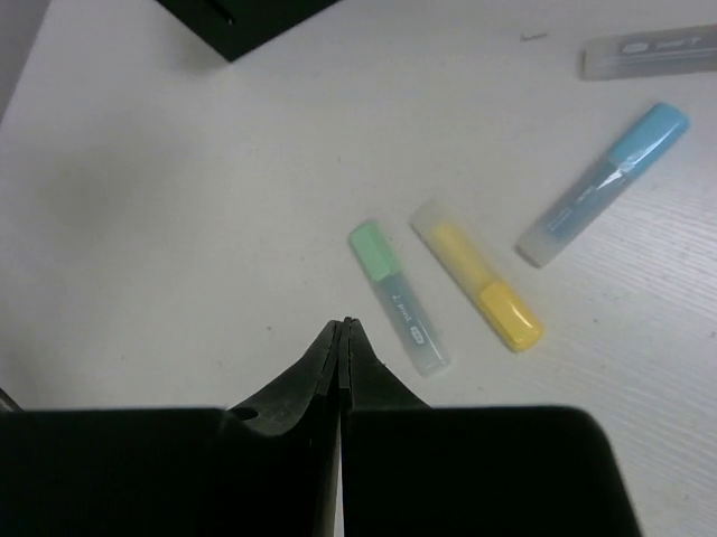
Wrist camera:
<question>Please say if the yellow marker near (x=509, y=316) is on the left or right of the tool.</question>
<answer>Right</answer>
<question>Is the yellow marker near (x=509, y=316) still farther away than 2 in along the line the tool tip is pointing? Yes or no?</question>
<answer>Yes</answer>
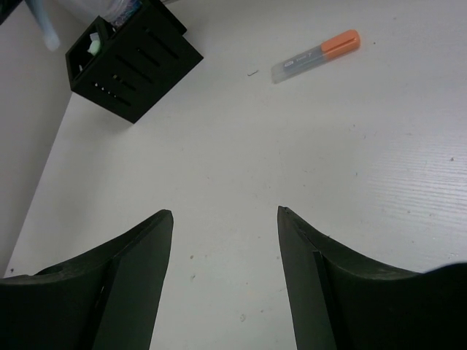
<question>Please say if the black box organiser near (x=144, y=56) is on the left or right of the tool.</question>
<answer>Left</answer>
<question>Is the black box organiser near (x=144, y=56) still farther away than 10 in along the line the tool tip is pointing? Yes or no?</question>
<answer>Yes</answer>
